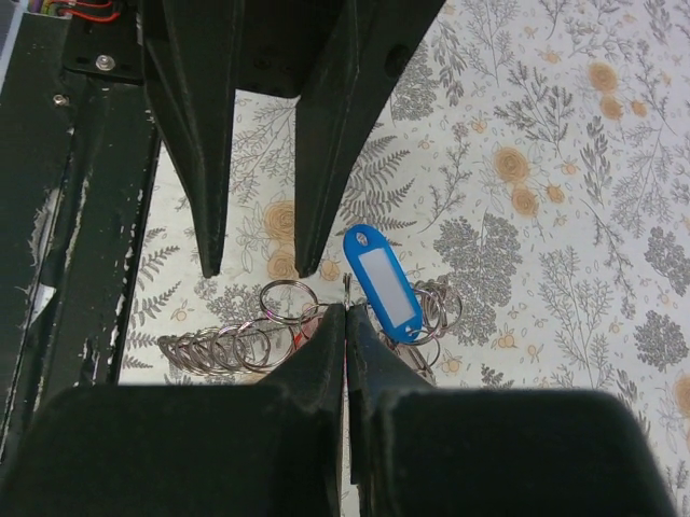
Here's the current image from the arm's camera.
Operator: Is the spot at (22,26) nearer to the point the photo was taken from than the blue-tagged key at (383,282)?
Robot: Nope.
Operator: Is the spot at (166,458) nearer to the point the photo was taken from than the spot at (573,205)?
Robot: Yep.
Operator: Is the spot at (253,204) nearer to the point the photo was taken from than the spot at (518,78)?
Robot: Yep.
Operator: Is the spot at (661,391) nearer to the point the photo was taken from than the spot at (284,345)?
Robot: Nope.
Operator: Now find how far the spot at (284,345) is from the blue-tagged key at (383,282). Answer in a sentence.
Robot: Measured in 3D, the distance from the blue-tagged key at (383,282) to the spot at (284,345) is 20.7 centimeters.
